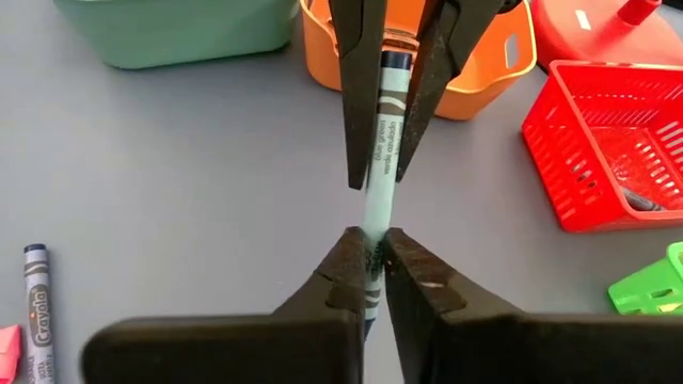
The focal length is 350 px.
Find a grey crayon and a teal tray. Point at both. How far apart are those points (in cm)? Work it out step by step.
Grey crayon: pixel (36, 266), depth ≈ 16.7 cm
Teal tray: pixel (145, 33), depth ≈ 20.7 cm
Offset in the image plane ≈ 13.5 cm
Depth offset = 20.7 - 16.7 = 4.0 cm
Distance = sqrt(offset in the image plane^2 + depth offset^2) = sqrt(13.5^2 + 4.0^2) = 14.1 cm
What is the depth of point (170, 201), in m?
0.20
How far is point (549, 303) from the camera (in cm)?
20.9
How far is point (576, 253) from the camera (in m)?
0.23
